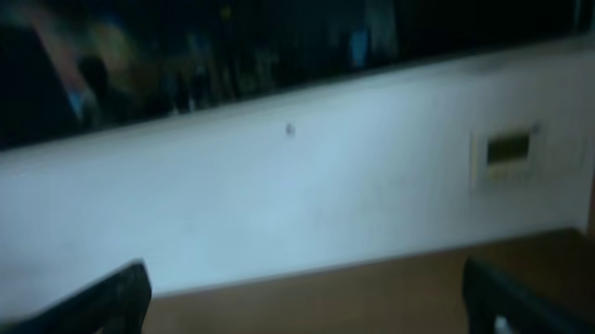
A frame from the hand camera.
> Tell me the distance from the viewpoint to the spot at (x=148, y=208).
Options: 103.9 centimeters | 62.3 centimeters | 173.1 centimeters | 37.4 centimeters
62.3 centimeters
> Depth estimate for the spot at (x=26, y=69), please.
Options: 30.0 centimeters | 53.1 centimeters
53.1 centimeters
> Guess how far the spot at (x=64, y=235) is from the lens.
Options: 41.7 centimeters | 64.4 centimeters
64.4 centimeters
> What distance is the spot at (x=231, y=182) from the camera at?
Options: 112.5 centimeters | 32.1 centimeters | 60.1 centimeters
60.1 centimeters
> Quick one: depth of the spot at (x=87, y=217)?
Options: 649.9 centimeters | 137.1 centimeters | 298.5 centimeters | 62.9 centimeters
62.9 centimeters
> Along the viewing direction, how far away is the spot at (x=24, y=212)?
Options: 126.7 centimeters | 259.0 centimeters | 529.3 centimeters | 62.0 centimeters
62.0 centimeters
